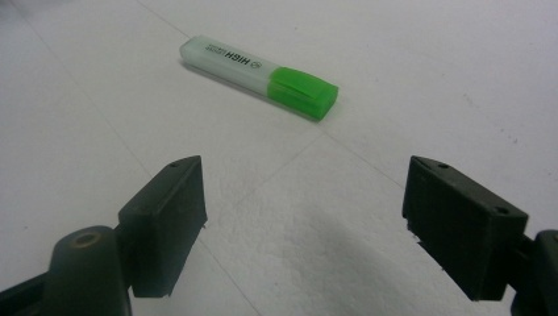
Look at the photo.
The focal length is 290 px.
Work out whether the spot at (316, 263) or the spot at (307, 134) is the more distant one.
spot at (307, 134)
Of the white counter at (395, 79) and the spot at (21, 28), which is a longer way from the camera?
spot at (21, 28)
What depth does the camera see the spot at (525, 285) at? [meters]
0.063
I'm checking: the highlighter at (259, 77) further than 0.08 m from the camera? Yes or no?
Yes
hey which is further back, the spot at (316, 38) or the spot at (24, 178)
spot at (316, 38)
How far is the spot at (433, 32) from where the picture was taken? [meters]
0.230
